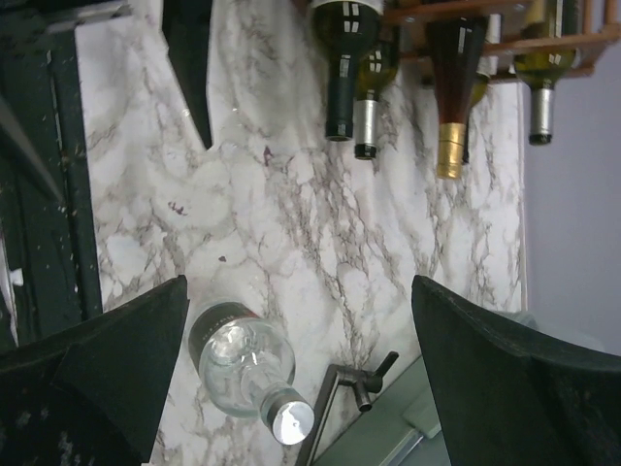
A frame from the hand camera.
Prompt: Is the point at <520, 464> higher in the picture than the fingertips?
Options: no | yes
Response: no

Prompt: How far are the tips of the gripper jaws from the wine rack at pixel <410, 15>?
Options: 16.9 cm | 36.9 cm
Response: 36.9 cm

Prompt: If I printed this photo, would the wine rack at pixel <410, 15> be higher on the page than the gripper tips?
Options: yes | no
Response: yes

